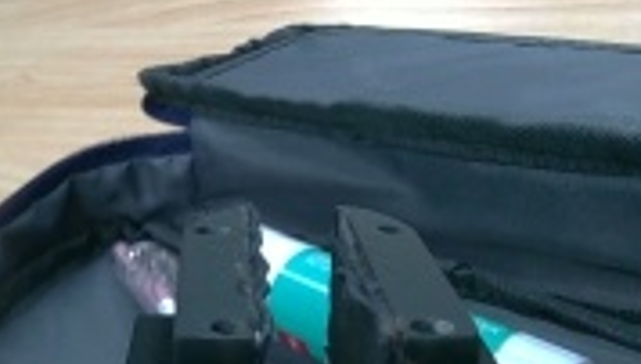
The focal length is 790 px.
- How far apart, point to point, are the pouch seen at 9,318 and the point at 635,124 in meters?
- about 0.169 meters
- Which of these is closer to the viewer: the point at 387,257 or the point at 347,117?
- the point at 387,257
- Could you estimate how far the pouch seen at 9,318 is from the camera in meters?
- about 0.216 meters
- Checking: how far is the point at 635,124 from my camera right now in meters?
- about 0.174 meters
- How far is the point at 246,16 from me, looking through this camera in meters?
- about 0.371 meters
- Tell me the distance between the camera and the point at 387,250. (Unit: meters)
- about 0.094 meters
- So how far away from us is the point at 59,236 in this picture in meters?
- about 0.234 meters
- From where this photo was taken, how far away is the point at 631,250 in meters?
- about 0.178 meters
